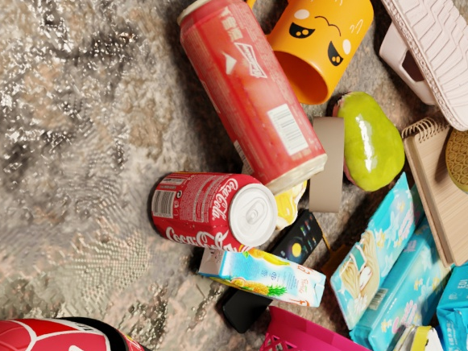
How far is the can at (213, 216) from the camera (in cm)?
62.5
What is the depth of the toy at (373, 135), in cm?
79.2
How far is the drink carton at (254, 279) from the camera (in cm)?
69.3
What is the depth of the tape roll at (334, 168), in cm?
72.7
